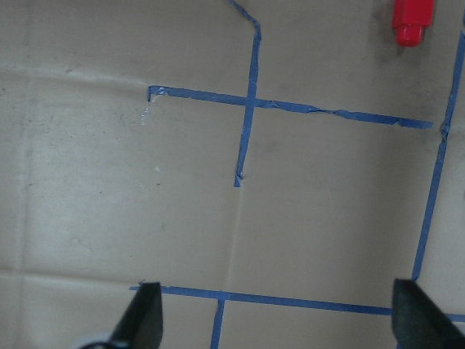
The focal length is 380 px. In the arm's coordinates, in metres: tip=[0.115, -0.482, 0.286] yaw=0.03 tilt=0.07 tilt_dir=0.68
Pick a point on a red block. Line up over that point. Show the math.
Red block: pixel (414, 2)
Going straight down, the gripper lands at: (245, 183)
Error right in the picture ≈ 0.185 m
Error up in the picture ≈ 0.196 m
Picture right, in the arm's axes = (cos(yaw), sin(yaw)) = (cos(0.03), sin(0.03)) = (1.000, 0.030)
Picture up, in the arm's axes = (-sin(yaw), cos(yaw)) = (-0.030, 1.000)
Move = error right * picture right + error up * picture up = 0.185 * (1.000, 0.030) + 0.196 * (-0.030, 1.000) = (0.179, 0.202) m
Target = tip + move = (0.115, -0.482) + (0.179, 0.202) = (0.294, -0.280) m
Length of the move = sqrt(0.179^2 + 0.202^2) = 0.270 m
Lined up before the move (within 0.02 m)? 0.270 >= 0.02, so no
